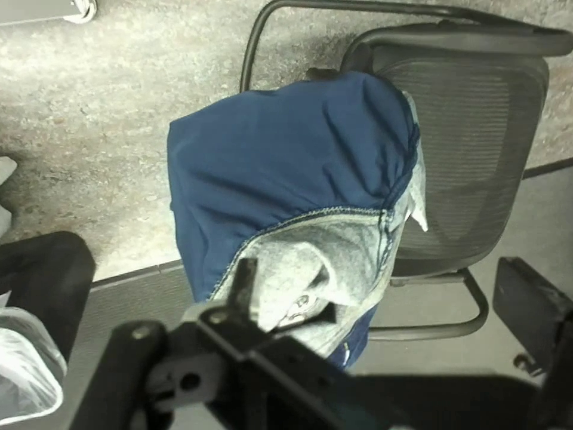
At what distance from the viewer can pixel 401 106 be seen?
1.256 feet

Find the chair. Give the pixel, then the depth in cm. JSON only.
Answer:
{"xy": [459, 161], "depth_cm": 97.4}

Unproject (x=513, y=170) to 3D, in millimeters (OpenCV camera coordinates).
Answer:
(519, -102, 999)

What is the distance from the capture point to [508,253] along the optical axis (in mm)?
1652

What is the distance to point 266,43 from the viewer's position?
123.6 centimetres

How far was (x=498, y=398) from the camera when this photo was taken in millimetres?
87

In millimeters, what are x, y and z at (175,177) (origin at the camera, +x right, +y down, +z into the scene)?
(-111, -38, 437)

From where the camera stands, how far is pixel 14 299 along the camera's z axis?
1074mm

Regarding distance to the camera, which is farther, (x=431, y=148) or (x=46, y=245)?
(x=46, y=245)

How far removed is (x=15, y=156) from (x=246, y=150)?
47.57 inches

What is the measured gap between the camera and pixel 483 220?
40.84 inches

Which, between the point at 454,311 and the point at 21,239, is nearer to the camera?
the point at 21,239

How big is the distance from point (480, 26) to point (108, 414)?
72.7 centimetres

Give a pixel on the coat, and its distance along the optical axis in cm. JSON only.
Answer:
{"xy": [289, 149], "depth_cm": 35.3}

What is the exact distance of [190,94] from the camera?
1.278m

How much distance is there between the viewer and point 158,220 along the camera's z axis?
145.7 cm

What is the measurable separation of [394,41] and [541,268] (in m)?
1.448

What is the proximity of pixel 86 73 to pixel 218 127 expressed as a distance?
100.2cm

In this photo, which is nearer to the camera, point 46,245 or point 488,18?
point 488,18
